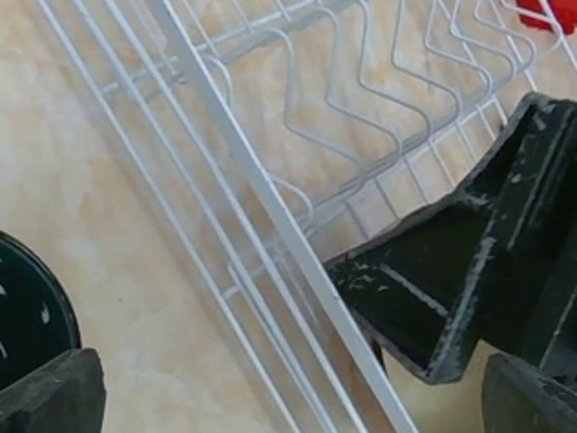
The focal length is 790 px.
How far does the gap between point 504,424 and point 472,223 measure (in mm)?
146

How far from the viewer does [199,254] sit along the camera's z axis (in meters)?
0.402

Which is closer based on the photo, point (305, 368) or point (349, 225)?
point (305, 368)

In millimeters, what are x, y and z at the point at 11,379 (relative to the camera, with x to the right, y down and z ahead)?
(-106, 62, 297)

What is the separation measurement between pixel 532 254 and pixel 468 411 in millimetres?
124

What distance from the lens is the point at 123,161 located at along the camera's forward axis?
0.389 metres

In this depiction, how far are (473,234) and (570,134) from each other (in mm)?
47

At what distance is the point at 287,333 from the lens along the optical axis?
0.421 metres

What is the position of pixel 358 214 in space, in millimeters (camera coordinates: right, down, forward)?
(42, -1, 477)

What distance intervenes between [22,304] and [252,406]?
157mm

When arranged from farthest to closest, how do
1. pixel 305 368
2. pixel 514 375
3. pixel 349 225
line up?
1. pixel 349 225
2. pixel 305 368
3. pixel 514 375

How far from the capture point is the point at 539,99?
0.249 m

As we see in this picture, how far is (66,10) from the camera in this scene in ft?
1.289

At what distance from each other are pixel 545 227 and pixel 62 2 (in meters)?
0.259

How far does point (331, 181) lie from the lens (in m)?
0.470

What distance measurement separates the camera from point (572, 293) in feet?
0.824

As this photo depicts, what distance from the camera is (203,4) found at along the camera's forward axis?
1.463ft

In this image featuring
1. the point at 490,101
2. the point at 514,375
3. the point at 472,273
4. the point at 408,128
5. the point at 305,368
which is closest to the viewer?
the point at 514,375

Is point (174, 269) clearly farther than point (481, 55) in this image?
No

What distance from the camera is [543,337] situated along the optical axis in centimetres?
25.5

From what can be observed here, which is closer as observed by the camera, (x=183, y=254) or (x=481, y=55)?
(x=183, y=254)

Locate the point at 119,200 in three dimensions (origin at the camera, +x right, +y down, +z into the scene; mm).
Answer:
(-82, -7, 383)

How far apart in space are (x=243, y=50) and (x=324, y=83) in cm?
6.0
